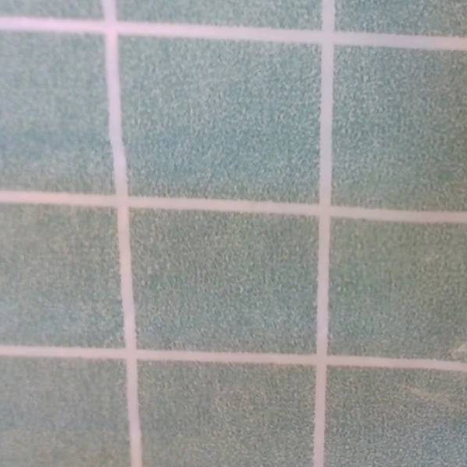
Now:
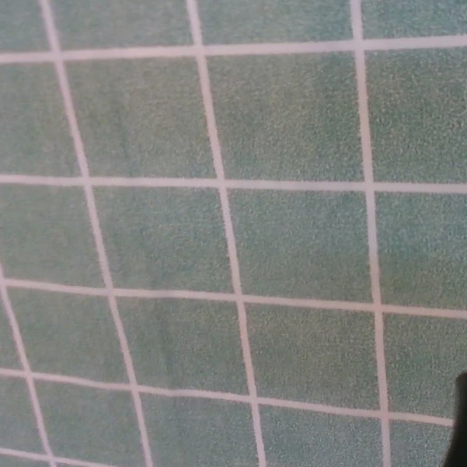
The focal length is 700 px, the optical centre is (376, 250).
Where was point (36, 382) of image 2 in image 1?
out of view
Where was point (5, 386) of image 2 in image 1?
out of view
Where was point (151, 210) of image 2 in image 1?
out of view
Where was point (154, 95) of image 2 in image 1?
out of view
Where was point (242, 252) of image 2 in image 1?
out of view
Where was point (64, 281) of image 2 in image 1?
out of view
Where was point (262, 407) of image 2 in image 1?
out of view
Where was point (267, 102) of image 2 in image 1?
out of view
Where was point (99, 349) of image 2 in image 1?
out of view
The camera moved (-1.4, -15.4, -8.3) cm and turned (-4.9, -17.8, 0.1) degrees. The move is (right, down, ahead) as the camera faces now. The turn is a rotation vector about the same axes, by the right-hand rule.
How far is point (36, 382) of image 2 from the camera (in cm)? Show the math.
In image 1: out of view, so can't triangulate
Depth ≈ 27.1 cm
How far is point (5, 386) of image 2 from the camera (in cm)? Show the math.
In image 1: out of view, so can't triangulate
Depth ≈ 27.7 cm
